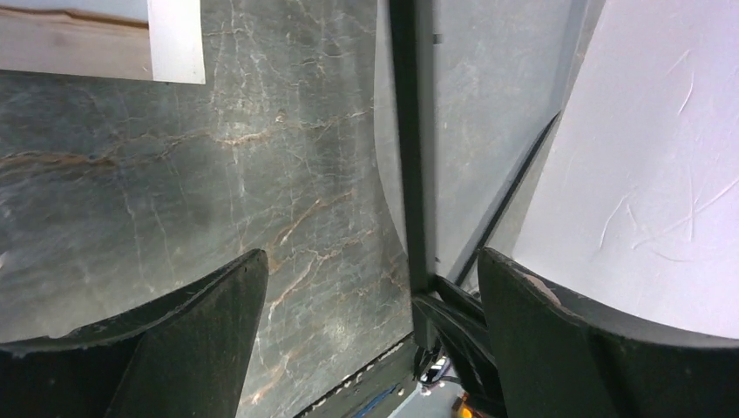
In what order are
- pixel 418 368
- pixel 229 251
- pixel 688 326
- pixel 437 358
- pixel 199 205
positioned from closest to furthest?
pixel 199 205, pixel 229 251, pixel 418 368, pixel 437 358, pixel 688 326

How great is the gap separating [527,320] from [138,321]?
0.304 feet

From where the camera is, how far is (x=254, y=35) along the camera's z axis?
0.467 ft

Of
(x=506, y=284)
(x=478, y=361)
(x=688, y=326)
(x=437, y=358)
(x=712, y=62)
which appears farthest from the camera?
(x=688, y=326)

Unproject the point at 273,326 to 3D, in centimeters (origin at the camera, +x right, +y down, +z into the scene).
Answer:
(-5.9, 6.7, 21.7)

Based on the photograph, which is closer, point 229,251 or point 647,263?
point 229,251

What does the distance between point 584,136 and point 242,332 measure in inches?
28.64

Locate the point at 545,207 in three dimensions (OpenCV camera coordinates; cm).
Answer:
(33.1, -0.5, 73.3)

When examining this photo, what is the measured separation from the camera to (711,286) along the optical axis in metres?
0.60

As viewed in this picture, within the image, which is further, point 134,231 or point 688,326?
point 688,326

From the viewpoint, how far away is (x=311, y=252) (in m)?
0.22

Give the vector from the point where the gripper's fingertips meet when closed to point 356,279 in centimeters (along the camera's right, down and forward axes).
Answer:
(-1.2, 3.2, 12.6)

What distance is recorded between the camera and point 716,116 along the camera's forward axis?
1.909ft

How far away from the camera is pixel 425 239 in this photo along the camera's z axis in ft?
0.77

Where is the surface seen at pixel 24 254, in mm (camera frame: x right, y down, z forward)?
(-103, 13, 109)

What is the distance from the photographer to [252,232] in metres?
0.18

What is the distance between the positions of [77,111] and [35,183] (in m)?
0.02

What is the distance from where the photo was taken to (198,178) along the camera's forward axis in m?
0.15

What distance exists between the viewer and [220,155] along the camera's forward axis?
0.15 meters

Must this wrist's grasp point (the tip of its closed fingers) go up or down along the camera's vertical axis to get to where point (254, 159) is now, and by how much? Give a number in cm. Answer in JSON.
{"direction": "up", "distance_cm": 4.1}

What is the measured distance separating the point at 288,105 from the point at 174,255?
7.9 cm

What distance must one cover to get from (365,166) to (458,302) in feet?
0.37

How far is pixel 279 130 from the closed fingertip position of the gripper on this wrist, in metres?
0.07

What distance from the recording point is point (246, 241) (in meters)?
0.18

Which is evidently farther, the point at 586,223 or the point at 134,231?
the point at 586,223

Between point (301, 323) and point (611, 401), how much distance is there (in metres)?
0.20

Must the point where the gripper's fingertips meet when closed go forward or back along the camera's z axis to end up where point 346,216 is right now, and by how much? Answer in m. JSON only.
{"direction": "forward", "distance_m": 0.087}
